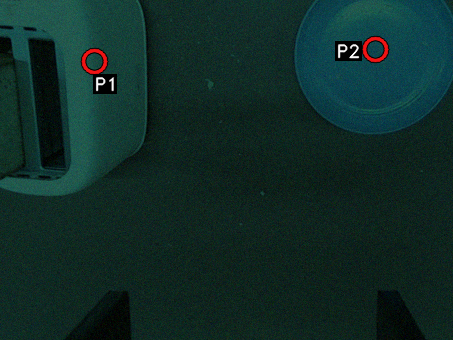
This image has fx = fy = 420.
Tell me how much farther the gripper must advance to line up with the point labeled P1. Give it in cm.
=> roughly 24.9 centimeters
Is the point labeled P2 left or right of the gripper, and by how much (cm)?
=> right by 12.7 centimeters
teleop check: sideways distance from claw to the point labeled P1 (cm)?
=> left by 17.0 centimeters
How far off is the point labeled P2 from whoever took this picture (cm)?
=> roughly 52.3 centimeters
